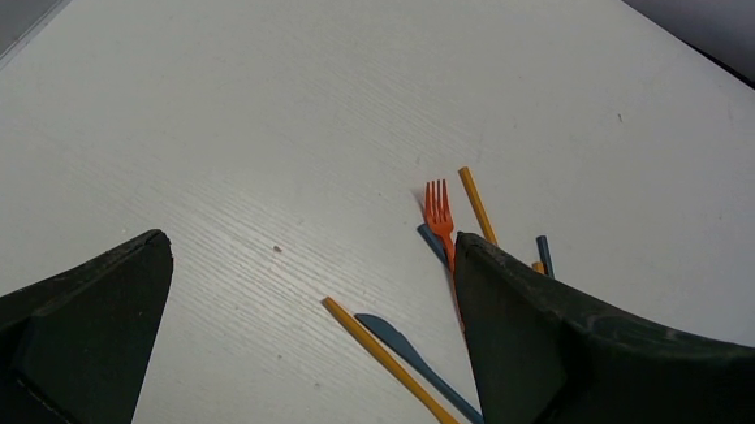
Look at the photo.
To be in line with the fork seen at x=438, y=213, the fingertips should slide 0.099 m to the right.
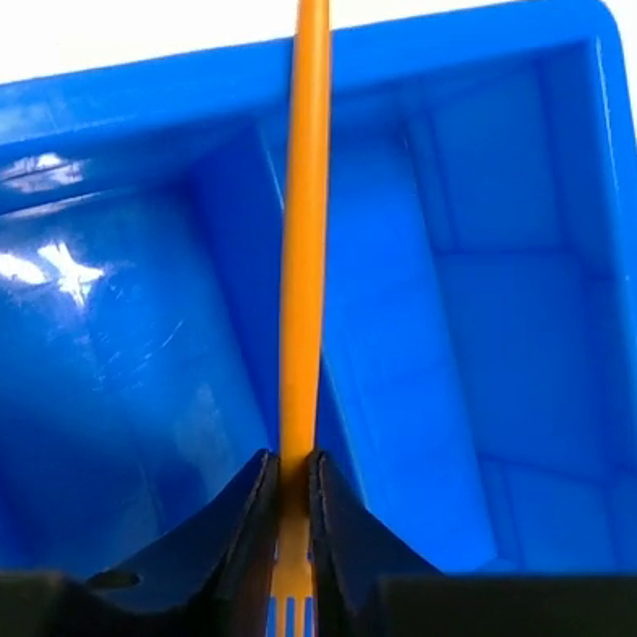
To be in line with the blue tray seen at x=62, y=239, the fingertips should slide 0.065 m to the left.
